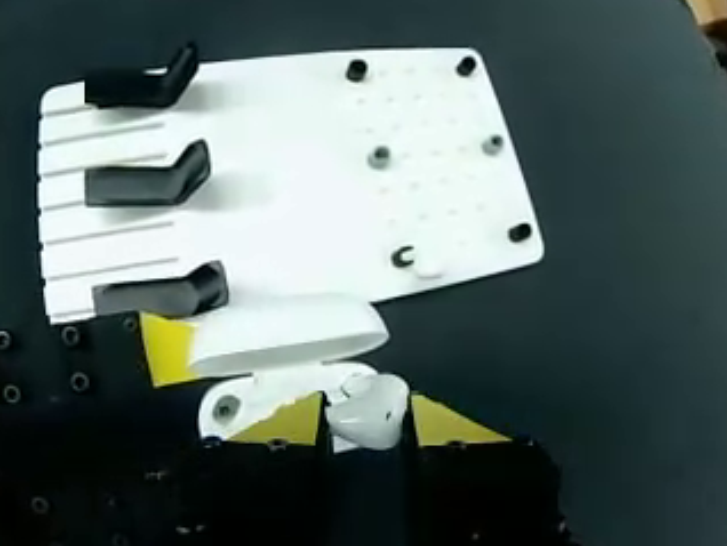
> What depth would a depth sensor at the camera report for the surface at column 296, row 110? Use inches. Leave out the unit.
10.7
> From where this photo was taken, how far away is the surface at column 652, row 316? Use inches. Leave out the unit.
12.9
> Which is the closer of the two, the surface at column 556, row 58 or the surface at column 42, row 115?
surface at column 42, row 115
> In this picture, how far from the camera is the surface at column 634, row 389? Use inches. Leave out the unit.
12.3
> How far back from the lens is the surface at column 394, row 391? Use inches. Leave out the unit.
5.1
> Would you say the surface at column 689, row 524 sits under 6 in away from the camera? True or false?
False
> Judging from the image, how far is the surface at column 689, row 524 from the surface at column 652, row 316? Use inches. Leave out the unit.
7.9
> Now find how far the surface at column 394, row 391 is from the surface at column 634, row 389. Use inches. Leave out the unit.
10.7
